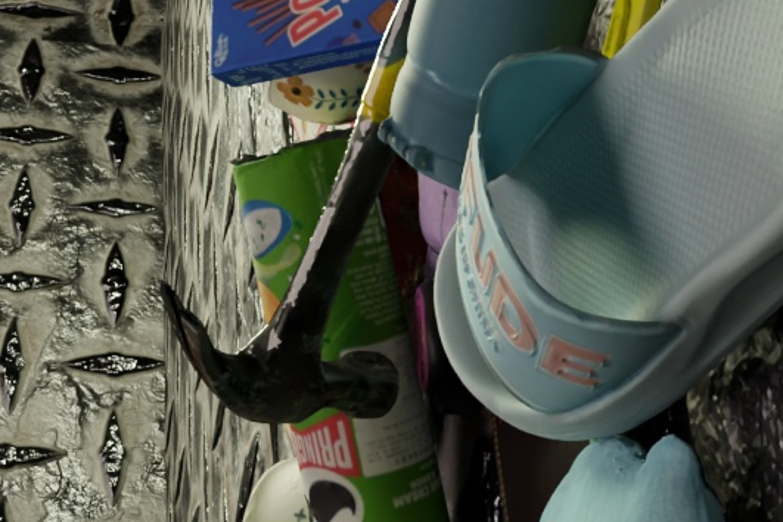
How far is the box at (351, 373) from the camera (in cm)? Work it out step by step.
Opposite edges: (363, 120), (369, 419)
Actual span ≈ 16.6 cm
Apparent span = √((369 − 363)² + (419 − 120)²) = 299 px
Focal length ≈ 1350 px
Depth = focal length × actual span ÷ apparent span = 1350 × 16.6 ÷ 299 = 74.9 cm
